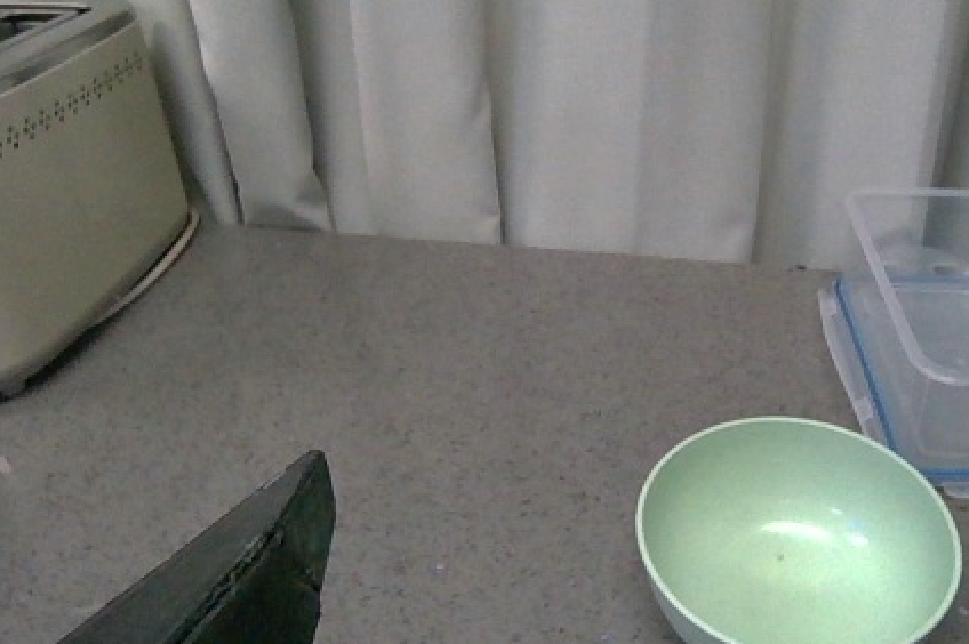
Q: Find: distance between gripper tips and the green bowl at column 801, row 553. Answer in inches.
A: 14.1 inches
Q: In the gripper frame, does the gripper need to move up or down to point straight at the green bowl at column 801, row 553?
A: down
